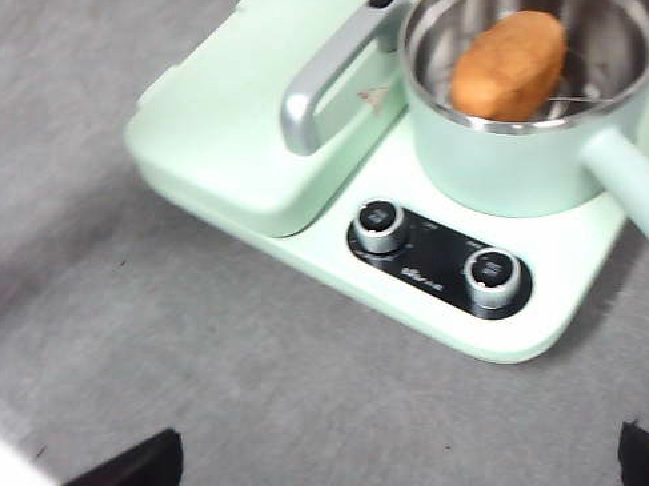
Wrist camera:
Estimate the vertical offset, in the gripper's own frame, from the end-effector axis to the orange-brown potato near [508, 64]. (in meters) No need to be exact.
0.07 meters up

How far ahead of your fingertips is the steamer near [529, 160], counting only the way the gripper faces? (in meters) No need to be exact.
0.25 meters

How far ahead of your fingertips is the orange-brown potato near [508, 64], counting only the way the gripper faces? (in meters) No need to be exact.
0.28 meters

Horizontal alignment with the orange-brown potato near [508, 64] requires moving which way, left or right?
right

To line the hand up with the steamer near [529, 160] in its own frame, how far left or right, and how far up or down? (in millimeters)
75 millimeters to the right; 23 millimeters up

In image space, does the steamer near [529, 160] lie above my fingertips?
yes

